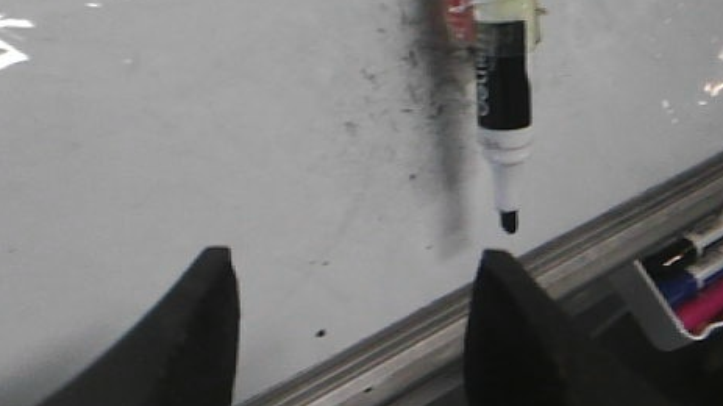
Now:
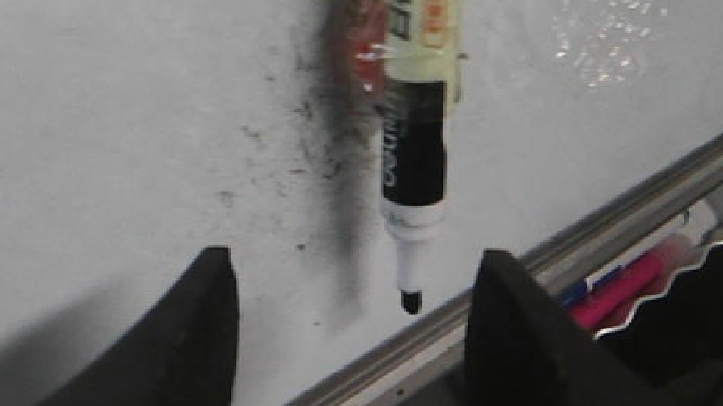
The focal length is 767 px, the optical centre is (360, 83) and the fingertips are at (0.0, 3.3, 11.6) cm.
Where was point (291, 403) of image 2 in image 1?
[412, 316]
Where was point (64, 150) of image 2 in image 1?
[230, 79]
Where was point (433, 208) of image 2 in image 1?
[522, 132]
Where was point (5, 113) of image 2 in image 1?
[189, 47]
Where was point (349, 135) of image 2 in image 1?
[448, 82]
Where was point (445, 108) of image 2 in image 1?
[526, 45]
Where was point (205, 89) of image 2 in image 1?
[331, 36]
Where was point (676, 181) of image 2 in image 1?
out of view
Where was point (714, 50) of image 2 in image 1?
out of view
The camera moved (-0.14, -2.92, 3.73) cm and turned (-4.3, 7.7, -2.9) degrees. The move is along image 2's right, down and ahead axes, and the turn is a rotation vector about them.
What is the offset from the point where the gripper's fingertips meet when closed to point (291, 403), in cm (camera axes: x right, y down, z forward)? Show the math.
In image 1: (412, 316)
Lens distortion: small
Corrected for the turn = (412, 316) rotated by (4.3, -7.7, 2.9) degrees = (299, 254)
Disparity in y = 254 - 403 = -149 px
Pixels from centre = 254 - 83 = 171 px
Depth = (focal length × move down - pixels from centre × move ahead) / disparity = (767 × (-2.92) - 171 × 3.73) / (-149) = (-2239.64 - 637.83) / (-149) = -2877.47 / (-149) = 19.3 cm
Right of the camera = (x - centre x) × depth / focal length = (291 - 360) × 19.3 / 767 = -1.7 cm
Down from the camera = (y - centre y) × depth / focal length = (403 - 83) × 19.3 / 767 = 8.1 cm
From the fingertips = (right, down, depth) - fingertips = (-1.7, 8.1, 19.3) - (0.0, 3.3, 11.6) = (-1.7, 4.8, 7.7) cm
Between the fingers? no
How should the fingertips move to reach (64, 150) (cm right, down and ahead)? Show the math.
In image 1: (230, 79)
Lens distortion: small
Corrected for the turn = (230, 79) rotated by (4.3, -7.7, 2.9) degrees = (122, 11)
Disparity in y = 11 - 150 = -139 px
Pixels from centre = 11 - 83 = -72 px
Depth = (focal length × move down - pixels from centre × move ahead) / disparity = (767 × (-2.92) - (-72) × 3.73) / (-139) = (-2239.64 - (-268.56)) / (-139) = -1971.08 / (-139) = 14.2 cm
Right of the camera = (x - centre x) × depth / focal length = (64 - 360) × 14.2 / 767 = -5.5 cm
Down from the camera = (y - centre y) × depth / focal length = (150 - 83) × 14.2 / 767 = 1.2 cm
From the fingertips = (right, down, depth) - fingertips = (-5.5, 1.2, 14.2) - (0.0, 3.3, 11.6) = (-5.5, -2.1, 2.6) cm
Between the fingers? no
